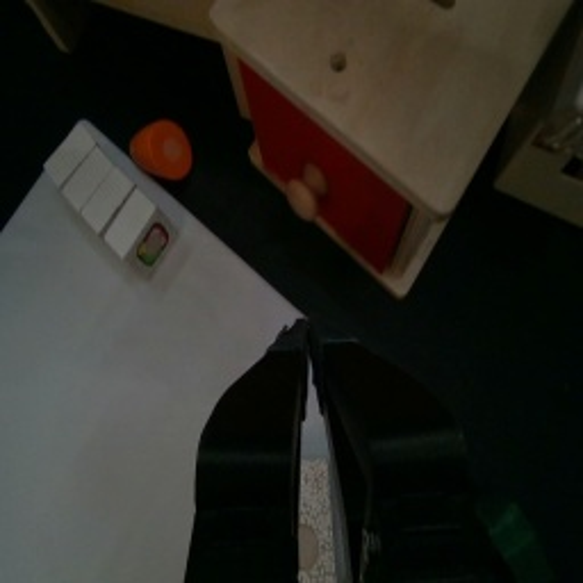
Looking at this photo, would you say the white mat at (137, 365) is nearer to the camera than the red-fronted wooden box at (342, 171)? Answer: no
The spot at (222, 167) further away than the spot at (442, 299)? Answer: yes
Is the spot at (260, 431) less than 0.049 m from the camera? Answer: no
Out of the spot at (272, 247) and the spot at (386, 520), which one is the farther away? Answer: The spot at (272, 247), I'd say.
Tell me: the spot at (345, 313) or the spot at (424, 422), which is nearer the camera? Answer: Looks like the spot at (424, 422).
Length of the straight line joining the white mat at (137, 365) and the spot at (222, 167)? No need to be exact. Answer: My estimate is 0.14 m.
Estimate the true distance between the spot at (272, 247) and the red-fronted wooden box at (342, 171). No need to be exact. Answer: ~0.09 m
